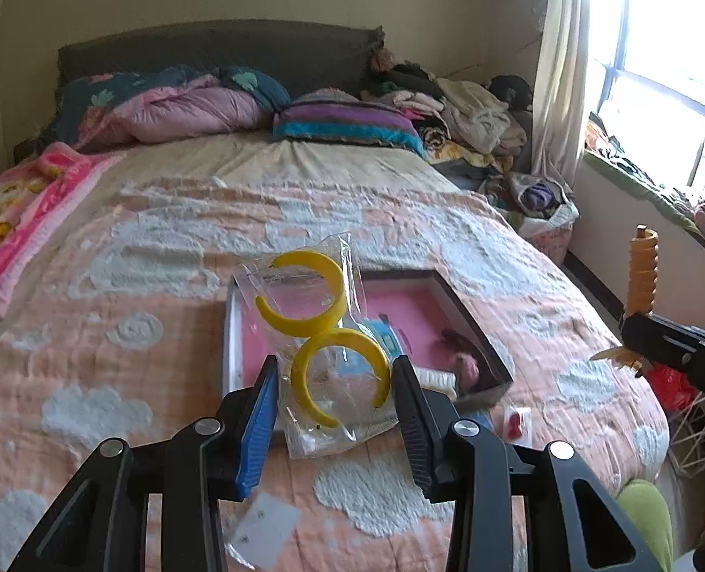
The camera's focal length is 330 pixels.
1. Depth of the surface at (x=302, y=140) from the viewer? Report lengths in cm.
117.0 cm.
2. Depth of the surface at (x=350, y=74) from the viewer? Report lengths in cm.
177.4 cm.
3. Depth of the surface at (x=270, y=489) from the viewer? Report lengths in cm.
24.4 cm.
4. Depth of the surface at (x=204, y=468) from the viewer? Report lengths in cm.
6.1 cm.
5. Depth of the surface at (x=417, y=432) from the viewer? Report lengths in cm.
8.3 cm.
